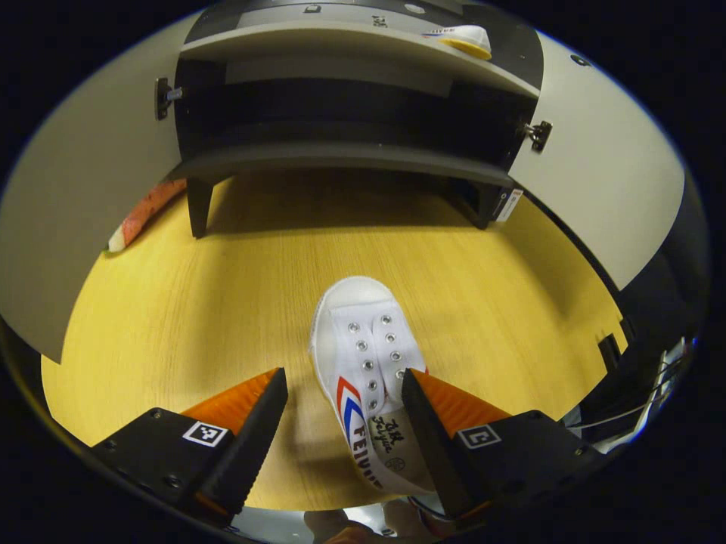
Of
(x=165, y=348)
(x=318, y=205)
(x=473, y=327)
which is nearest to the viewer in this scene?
(x=165, y=348)

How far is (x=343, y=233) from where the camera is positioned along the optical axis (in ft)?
1.028

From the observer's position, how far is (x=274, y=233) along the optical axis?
29.7 cm

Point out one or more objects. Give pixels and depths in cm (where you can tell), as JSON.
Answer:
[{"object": "wooden floor", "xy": [226, 287], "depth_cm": 23.3}, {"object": "white canvas shoe", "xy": [368, 378]}]

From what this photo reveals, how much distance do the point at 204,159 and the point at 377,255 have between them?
0.804 feet

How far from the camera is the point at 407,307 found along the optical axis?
9.69 inches

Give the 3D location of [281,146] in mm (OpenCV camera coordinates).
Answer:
(-90, -164, 230)

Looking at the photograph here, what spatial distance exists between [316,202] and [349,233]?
0.092 meters

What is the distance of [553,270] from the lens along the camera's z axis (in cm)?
33.7

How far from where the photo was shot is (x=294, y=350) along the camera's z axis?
0.657 ft

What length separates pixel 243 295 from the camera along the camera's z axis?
23.0 centimetres

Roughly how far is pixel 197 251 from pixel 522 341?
1.397 ft

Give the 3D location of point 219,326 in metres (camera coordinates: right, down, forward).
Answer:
(-0.140, 0.060, 0.203)

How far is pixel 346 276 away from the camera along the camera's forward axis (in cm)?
26.4

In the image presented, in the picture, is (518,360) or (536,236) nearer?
(518,360)

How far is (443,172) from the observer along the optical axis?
25.4 cm

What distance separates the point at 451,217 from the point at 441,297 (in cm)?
19.2

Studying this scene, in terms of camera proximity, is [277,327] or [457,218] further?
[457,218]
